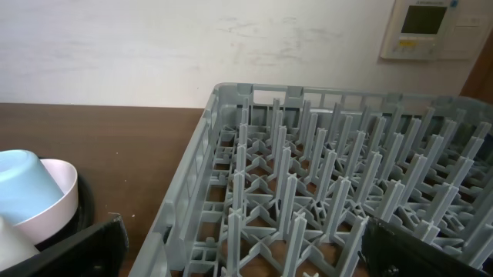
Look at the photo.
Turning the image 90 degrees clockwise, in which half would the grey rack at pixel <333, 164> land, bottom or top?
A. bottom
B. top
A
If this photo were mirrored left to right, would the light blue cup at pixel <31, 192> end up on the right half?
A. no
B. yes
B
